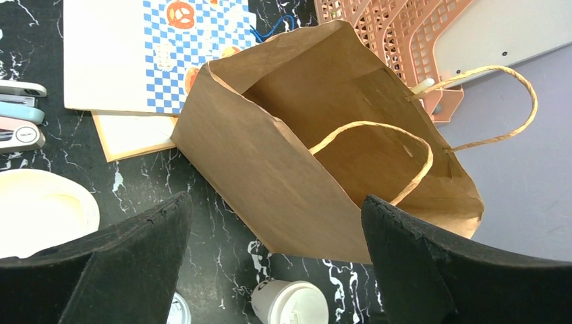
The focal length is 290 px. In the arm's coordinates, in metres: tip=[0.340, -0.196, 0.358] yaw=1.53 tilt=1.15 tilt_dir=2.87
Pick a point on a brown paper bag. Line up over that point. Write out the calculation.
Brown paper bag: pixel (274, 96)
Where the gripper would land: (175, 219)
Error right in the picture ≈ 0.086 m
Error up in the picture ≈ 0.153 m
Picture right, in the arm's axes = (cos(yaw), sin(yaw)) = (cos(1.53), sin(1.53)) = (0.041, 0.999)
Picture up, in the arm's axes = (-sin(yaw), cos(yaw)) = (-0.999, 0.041)
Move = error right · picture right + error up · picture up = 0.086 · (0.041, 0.999) + 0.153 · (-0.999, 0.041) = (-0.149, 0.092) m
Goal = tip + move = (0.340, -0.196) + (-0.149, 0.092) = (0.191, -0.104) m
Length of the move = √((-0.149)² + 0.092²) = 0.175 m
Lined up before the move (within 0.02 m)? 0.175 ≥ 0.02, so no
